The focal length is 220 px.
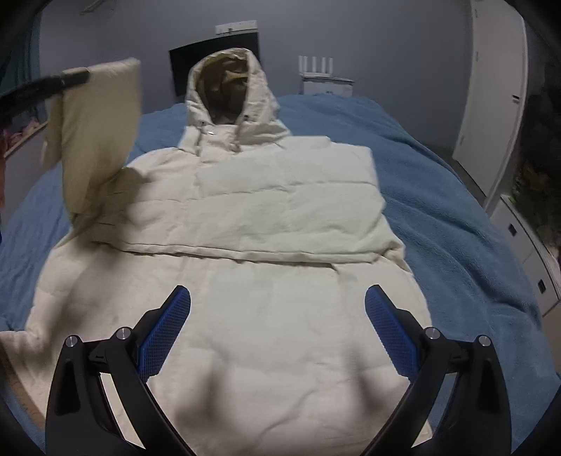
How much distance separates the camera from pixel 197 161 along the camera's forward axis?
15.06 inches

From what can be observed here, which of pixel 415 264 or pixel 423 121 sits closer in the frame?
pixel 415 264

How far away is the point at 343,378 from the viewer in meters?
0.131

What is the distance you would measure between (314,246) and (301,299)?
0.061 meters

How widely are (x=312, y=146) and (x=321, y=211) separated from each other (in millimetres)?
173

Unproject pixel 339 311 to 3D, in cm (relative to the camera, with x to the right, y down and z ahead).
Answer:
(5.2, 7.1, 17.4)

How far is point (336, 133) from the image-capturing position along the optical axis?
1.426 ft

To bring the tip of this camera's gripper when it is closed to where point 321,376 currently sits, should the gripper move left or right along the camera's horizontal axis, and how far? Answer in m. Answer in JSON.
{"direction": "right", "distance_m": 0.031}

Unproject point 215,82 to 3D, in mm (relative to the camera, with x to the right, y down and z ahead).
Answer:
(-161, -370, 435)

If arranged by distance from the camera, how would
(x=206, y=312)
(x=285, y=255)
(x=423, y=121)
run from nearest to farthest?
(x=206, y=312) → (x=285, y=255) → (x=423, y=121)

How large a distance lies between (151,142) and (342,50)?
1439 mm

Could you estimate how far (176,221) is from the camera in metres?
0.271

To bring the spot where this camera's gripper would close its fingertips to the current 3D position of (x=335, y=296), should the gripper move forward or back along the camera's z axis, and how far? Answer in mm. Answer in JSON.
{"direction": "forward", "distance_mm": 57}

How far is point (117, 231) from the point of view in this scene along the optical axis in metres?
0.267

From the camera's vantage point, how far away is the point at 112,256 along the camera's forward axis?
244 millimetres

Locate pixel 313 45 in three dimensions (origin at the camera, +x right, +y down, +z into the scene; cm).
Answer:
(23.9, -129.1, 109.9)

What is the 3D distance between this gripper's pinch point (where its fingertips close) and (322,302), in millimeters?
73

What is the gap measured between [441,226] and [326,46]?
1547 millimetres

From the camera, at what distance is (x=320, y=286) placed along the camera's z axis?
0.198 meters

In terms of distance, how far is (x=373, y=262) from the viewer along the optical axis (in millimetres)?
206

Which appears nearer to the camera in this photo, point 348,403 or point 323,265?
point 348,403

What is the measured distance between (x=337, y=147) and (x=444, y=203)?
21.5 cm

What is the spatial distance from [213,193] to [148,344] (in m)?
0.254

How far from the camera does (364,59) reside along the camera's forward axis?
1.129 m

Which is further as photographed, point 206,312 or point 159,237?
point 159,237

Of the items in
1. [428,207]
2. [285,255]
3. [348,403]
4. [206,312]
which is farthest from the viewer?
[428,207]

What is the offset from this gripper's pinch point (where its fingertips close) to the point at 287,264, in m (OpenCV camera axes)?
(0.007, 0.000, 0.097)
